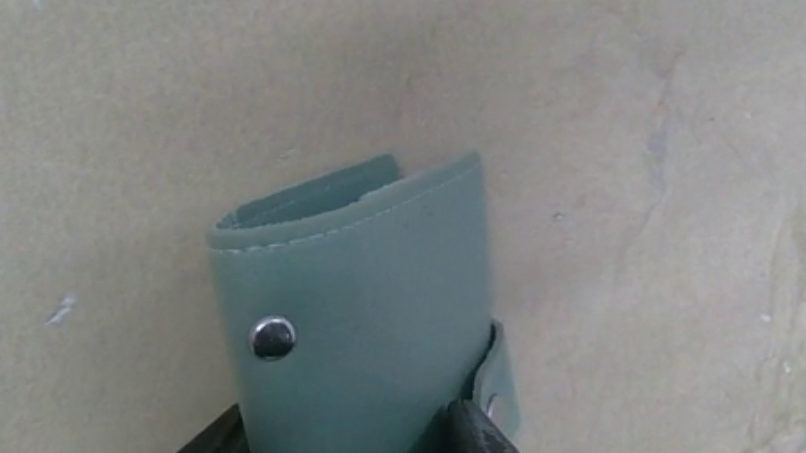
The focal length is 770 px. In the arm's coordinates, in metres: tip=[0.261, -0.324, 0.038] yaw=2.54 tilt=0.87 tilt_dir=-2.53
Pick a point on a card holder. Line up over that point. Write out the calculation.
Card holder: at (362, 321)
Going straight down, the gripper lands at: (358, 420)
Gap right in the picture ≈ -0.004 m
Gap up in the picture ≈ 0.020 m
Picture right, in the arm's axes = (cos(yaw), sin(yaw)) = (cos(2.54), sin(2.54)) = (-0.824, 0.566)
Picture up, in the arm's axes = (-sin(yaw), cos(yaw)) = (-0.566, -0.824)
Move = gap right * picture right + gap up * picture up = -0.004 * (-0.824, 0.566) + 0.020 * (-0.566, -0.824) = (-0.008, -0.019) m
Goal = tip + move = (0.261, -0.324) + (-0.008, -0.019) = (0.253, -0.343) m
Distance to move = sqrt((-0.008)^2 + (-0.019)^2) = 0.021 m
Already lined up (within 0.02 m)? 0.021 >= 0.02, so no
